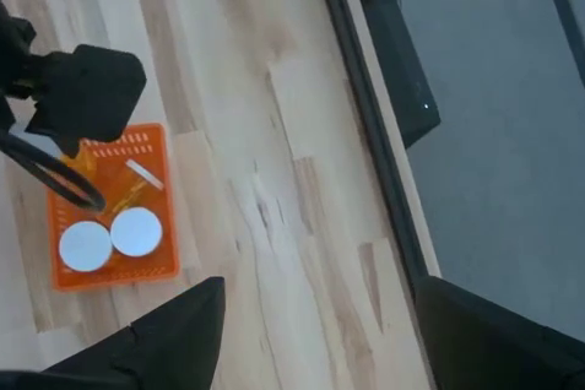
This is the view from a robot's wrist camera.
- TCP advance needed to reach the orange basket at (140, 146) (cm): 33.0
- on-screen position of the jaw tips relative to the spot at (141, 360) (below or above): above
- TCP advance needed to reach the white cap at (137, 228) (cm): 24.5
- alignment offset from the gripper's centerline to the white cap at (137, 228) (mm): left by 144, down by 78
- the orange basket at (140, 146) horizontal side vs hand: left
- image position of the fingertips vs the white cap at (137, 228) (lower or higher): lower
